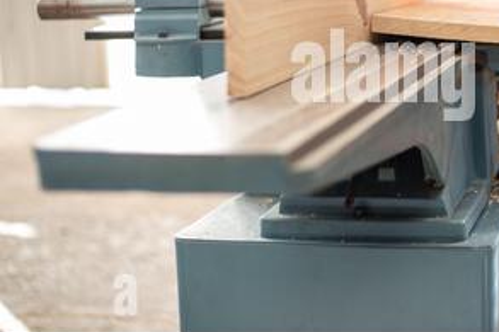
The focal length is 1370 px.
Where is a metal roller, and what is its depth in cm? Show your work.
Position in the image: (101, 5)
Endpoints: (38, 7), (222, 4)
Apparent span = √((222 - 38)² + (7 - 4)²) = 184 px
True span ≈ 28.7 cm
Distance from the camera = focal length · true span / apparent span = 1370 · 28.7 / 184 = 213.7 cm
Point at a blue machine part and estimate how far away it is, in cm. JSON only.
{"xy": [360, 276], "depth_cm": 179.7}
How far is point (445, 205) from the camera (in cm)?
180.9
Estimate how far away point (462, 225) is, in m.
1.795
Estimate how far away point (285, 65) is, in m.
1.723
